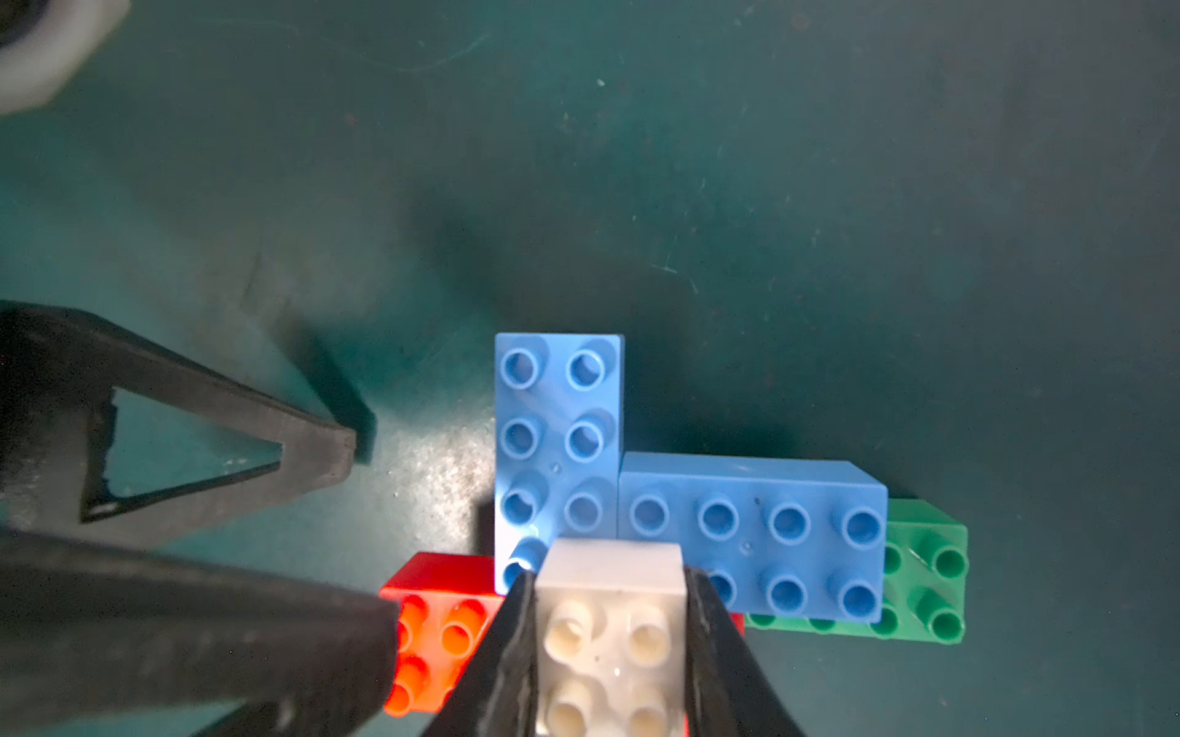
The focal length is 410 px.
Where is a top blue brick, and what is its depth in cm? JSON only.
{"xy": [559, 374], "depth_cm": 10.3}
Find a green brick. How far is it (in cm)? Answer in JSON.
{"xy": [924, 535], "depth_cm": 11.5}
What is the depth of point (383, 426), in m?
0.15
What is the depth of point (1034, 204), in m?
0.13
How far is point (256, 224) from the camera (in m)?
0.15
